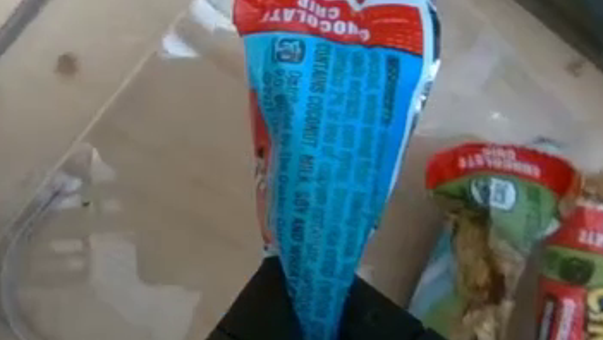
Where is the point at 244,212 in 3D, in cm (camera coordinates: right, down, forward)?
(-1.5, 1.1, 14.3)

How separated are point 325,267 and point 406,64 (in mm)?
33

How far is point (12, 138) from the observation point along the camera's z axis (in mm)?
124

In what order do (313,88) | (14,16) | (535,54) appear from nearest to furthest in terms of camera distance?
(313,88)
(14,16)
(535,54)

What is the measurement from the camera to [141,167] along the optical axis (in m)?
0.133

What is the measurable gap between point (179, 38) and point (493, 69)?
0.283ft

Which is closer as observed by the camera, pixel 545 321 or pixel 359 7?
pixel 359 7

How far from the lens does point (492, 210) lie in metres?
0.138

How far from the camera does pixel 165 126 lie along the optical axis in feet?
0.440

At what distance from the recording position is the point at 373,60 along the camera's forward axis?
3.36 inches

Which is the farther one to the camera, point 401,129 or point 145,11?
point 145,11

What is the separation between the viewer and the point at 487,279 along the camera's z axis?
0.136m

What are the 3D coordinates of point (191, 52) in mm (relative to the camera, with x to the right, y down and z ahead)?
(-27, -29, 134)

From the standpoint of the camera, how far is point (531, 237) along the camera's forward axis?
0.136 meters

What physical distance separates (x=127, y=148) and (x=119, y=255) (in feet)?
0.088

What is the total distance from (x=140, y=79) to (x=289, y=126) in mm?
62

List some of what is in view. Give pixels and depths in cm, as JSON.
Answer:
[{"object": "red-green bars", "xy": [548, 277], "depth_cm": 13.4}, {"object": "red-and-blue chocolate-chip granola bar", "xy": [328, 131], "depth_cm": 8.3}]

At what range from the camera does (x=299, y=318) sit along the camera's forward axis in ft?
0.266
